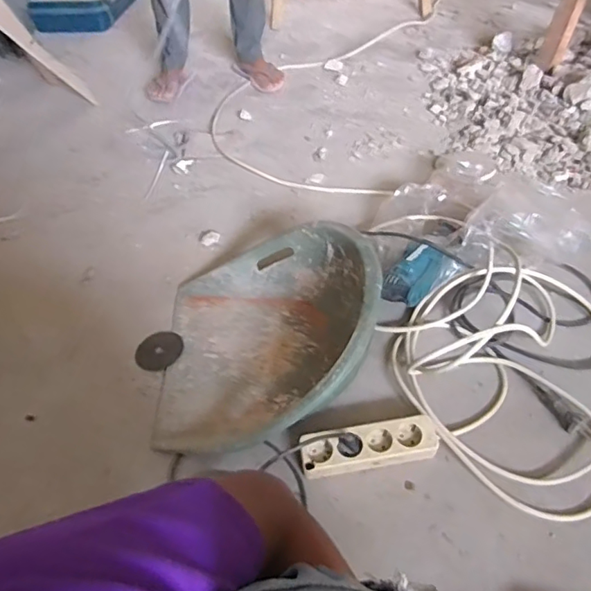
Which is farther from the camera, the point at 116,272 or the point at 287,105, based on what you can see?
the point at 287,105

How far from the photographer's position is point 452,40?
1860mm

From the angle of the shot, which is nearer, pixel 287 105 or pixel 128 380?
pixel 128 380

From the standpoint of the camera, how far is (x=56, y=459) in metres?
0.826

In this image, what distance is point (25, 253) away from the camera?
3.925 ft

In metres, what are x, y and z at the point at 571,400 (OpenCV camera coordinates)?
(0.422, 0.161, 0.805)

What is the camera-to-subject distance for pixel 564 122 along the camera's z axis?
137.8 centimetres

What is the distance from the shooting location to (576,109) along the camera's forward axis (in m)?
1.397

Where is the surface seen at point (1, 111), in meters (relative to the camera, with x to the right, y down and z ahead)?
(-0.909, -0.566, 1.672)

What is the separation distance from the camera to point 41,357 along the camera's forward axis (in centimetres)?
99.7

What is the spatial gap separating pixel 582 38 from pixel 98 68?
159.7cm

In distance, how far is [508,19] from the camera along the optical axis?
200.9 cm

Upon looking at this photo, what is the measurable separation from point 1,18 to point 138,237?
0.741 metres

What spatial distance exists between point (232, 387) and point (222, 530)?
0.602m

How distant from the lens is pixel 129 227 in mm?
1239

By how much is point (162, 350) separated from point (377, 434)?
422mm

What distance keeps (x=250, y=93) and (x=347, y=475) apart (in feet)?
4.233

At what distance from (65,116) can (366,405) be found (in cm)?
132.6

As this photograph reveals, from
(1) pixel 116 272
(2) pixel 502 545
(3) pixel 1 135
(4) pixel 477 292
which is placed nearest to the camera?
(2) pixel 502 545

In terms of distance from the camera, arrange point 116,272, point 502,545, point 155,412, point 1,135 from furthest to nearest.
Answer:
1. point 1,135
2. point 116,272
3. point 155,412
4. point 502,545

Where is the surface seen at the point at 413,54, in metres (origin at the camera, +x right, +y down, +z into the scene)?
(0.395, -0.802, 1.798)

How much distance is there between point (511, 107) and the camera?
144.6 centimetres

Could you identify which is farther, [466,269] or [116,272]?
[116,272]
